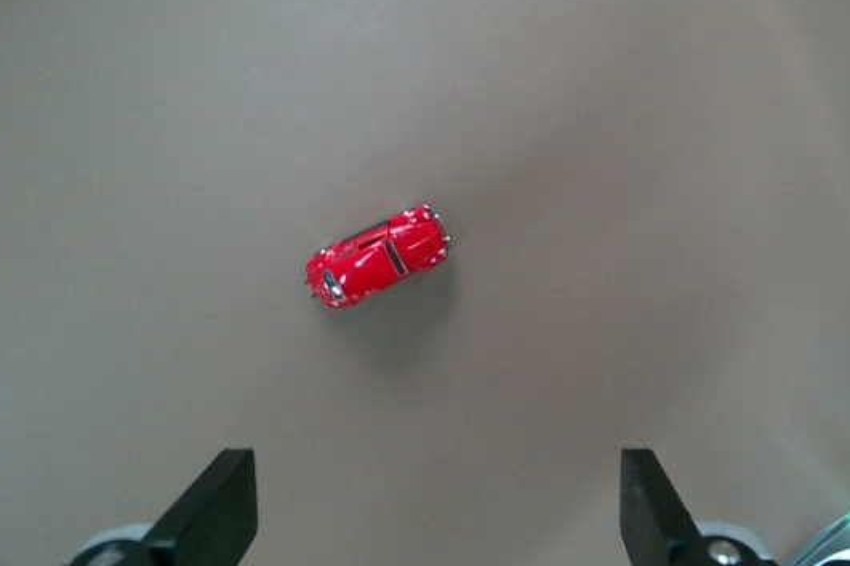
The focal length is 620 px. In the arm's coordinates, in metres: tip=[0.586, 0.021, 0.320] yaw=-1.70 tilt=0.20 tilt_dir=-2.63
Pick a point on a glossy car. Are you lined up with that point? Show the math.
Glossy car: pixel (404, 245)
Spot straight below the gripper: (415, 208)
Offset right in the picture: about -0.009 m
Offset up in the picture: about -0.022 m
Picture right, in the arm's axes = (cos(yaw), sin(yaw)) = (cos(-1.70), sin(-1.70)) = (-0.129, -0.992)
Picture up, in the arm's axes = (-sin(yaw), cos(yaw)) = (0.992, -0.129)
Move = offset right * picture right + offset up * picture up = -0.009 * (-0.129, -0.992) + (-0.022) * (0.992, -0.129) = (-0.021, 0.012) m
Target = tip + move = (0.586, 0.021) + (-0.021, 0.012) = (0.565, 0.033) m
Length of the move = sqrt((-0.021)^2 + 0.012^2) = 0.024 m
Lined up (within 0.02 m)? 0.024 >= 0.02, so no
